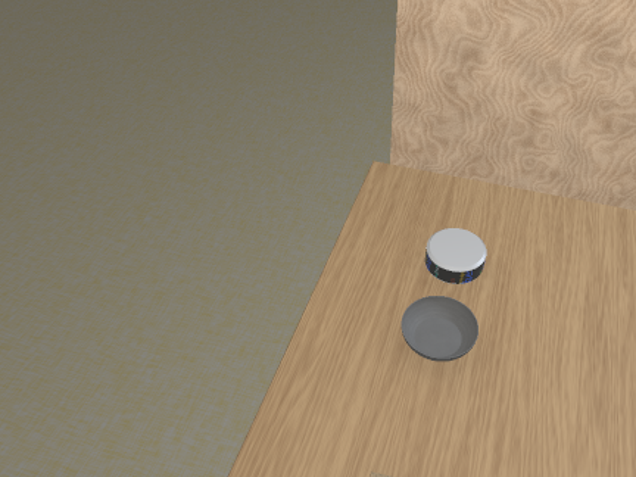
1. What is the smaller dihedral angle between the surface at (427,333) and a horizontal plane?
0 deg
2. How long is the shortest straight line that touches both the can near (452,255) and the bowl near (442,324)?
4.4 cm
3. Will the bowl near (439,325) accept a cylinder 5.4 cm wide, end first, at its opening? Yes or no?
yes
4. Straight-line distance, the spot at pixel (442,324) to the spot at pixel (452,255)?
10.2 cm
